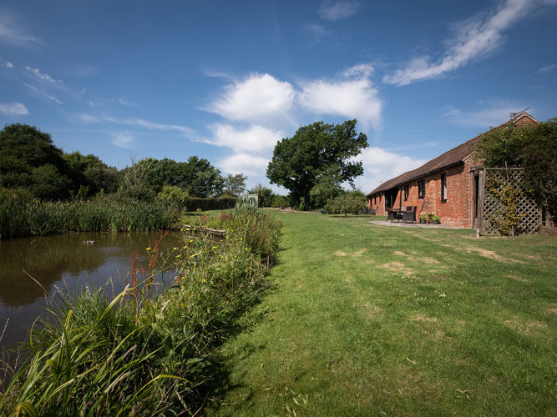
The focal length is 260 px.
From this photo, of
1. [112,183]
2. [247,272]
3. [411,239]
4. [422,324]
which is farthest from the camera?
[112,183]

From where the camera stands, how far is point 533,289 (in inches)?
137

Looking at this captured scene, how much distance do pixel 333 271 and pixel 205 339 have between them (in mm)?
2700

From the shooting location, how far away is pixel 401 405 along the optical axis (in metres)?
1.89

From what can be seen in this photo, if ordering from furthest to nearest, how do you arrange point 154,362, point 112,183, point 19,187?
point 112,183 > point 19,187 > point 154,362

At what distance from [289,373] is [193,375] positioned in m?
0.87

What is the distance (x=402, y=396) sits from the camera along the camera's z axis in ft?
6.48

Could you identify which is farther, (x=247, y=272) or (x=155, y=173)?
(x=155, y=173)

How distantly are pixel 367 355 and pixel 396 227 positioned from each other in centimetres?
1019

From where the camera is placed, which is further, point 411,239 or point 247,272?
point 411,239

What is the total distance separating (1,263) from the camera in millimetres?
7310

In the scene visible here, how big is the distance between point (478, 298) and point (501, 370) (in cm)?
146

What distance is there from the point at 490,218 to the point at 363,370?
8643mm

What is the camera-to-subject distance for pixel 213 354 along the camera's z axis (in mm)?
2789

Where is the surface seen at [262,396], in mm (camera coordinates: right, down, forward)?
(-130, 1530, 2141)

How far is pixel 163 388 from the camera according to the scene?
6.82 feet

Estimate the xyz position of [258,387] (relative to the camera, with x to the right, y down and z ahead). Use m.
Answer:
(-0.17, 1.54, 2.26)

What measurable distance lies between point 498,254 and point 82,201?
19.8 metres

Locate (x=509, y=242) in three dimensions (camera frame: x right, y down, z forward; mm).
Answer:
(5934, 869, 6819)

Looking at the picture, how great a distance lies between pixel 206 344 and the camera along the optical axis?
2.78m

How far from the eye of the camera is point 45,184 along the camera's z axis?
2288cm

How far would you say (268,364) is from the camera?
2546 mm

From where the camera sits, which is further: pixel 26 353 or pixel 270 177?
pixel 270 177
